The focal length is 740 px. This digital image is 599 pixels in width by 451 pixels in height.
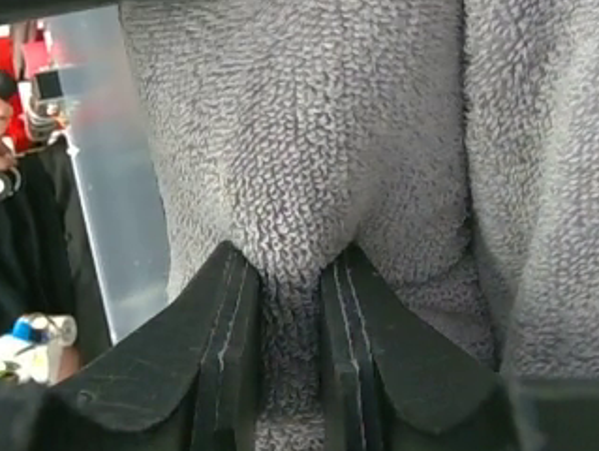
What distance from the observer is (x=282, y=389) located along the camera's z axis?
0.130m

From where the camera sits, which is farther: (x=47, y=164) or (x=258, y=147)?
(x=47, y=164)

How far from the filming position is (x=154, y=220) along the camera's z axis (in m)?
0.477

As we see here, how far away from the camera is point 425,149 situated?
13.1cm

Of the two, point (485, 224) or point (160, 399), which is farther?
point (485, 224)

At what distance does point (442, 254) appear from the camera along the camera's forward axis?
0.466 feet

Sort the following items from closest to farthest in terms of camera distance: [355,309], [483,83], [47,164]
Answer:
[355,309] → [483,83] → [47,164]

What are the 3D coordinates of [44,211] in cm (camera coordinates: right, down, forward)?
(-37.1, -2.1, 107.2)

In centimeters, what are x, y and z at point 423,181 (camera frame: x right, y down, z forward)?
(2.2, -0.8, 13.3)

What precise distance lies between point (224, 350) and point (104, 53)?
0.471 metres

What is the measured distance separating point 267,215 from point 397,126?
0.027 m

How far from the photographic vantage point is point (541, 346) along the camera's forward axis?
0.425ft

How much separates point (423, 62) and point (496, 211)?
3.2cm

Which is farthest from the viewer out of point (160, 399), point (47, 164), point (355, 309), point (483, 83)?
point (47, 164)

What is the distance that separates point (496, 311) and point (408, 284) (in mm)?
19

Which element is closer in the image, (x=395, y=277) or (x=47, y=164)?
(x=395, y=277)

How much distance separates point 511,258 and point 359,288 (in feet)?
0.127

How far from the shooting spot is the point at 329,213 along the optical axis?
12.4 cm

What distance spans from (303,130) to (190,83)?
0.078ft

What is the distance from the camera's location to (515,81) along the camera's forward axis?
0.122 m

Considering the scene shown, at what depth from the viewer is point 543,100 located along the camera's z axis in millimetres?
120

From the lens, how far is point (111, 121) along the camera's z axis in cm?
54.6

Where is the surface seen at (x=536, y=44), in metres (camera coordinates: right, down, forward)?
(0.038, -0.029, 0.117)
